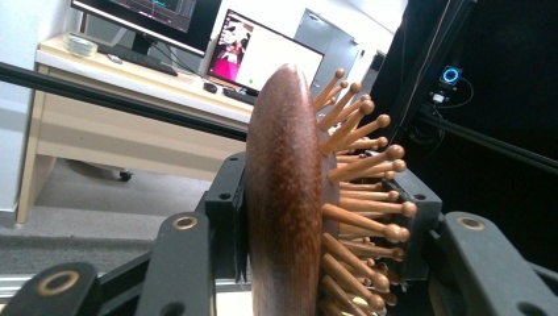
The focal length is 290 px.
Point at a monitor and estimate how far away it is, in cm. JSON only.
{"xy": [253, 49], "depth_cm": 158.4}
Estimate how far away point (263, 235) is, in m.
0.070
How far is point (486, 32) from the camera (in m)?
1.183
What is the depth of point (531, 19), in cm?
105.4
